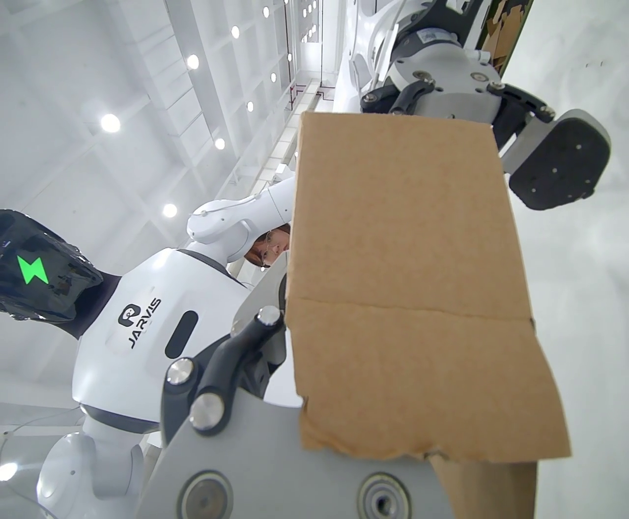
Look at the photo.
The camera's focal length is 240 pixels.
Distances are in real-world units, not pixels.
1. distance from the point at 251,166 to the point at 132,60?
3.08 meters or so.
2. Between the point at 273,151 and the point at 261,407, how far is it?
My estimate is 7.20 meters.
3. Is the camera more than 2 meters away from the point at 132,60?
Yes
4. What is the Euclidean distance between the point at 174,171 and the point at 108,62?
approx 1.87 meters
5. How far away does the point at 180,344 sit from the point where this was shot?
About 0.34 meters.
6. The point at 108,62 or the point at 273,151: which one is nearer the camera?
The closer one is the point at 108,62.
